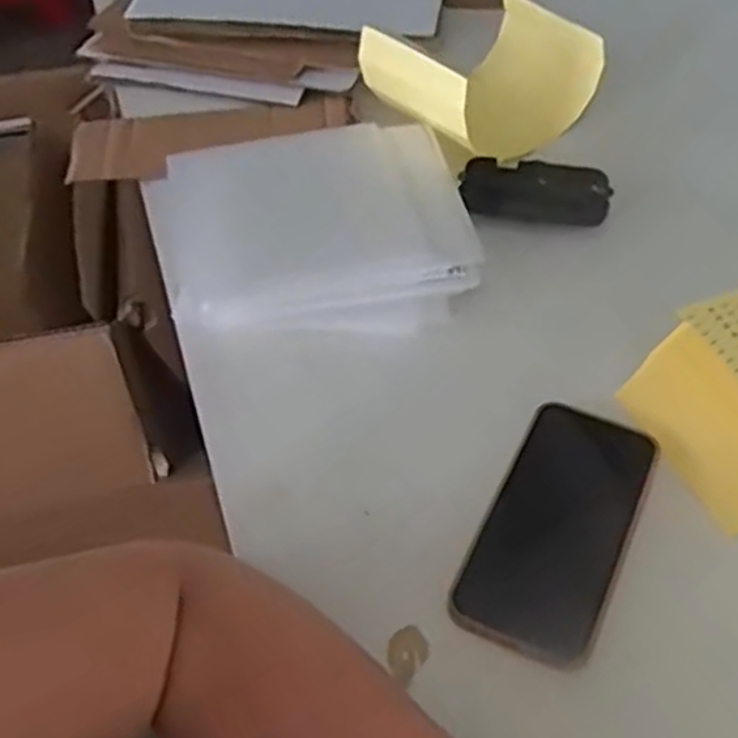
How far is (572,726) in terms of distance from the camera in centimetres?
40.1

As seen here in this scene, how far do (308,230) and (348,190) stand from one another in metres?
0.043

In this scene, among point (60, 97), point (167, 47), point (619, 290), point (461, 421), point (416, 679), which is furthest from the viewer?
point (60, 97)

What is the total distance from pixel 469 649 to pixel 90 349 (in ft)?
1.521

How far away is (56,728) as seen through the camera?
33.6cm

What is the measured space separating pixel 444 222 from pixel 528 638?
0.933ft

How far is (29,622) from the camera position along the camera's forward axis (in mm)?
320

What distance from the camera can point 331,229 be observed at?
1.881 feet

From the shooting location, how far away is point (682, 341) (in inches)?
19.99

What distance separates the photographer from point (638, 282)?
0.577m

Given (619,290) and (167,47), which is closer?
(619,290)

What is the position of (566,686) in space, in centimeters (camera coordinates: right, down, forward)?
(9.8, 15.8, 40.7)

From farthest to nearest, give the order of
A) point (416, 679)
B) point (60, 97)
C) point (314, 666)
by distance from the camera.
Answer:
1. point (60, 97)
2. point (416, 679)
3. point (314, 666)

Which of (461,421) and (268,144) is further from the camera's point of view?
(268,144)

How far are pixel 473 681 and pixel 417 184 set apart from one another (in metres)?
0.340

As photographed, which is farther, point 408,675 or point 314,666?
point 408,675

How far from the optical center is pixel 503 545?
0.447m

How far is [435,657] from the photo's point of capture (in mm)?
414

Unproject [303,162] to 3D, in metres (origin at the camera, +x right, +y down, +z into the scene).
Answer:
(-0.046, -0.149, 0.614)

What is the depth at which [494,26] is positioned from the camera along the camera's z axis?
768 millimetres

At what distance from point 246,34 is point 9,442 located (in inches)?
16.60

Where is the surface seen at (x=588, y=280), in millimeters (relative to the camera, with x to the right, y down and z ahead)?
(154, -62, 574)

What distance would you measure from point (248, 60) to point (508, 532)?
48.6cm
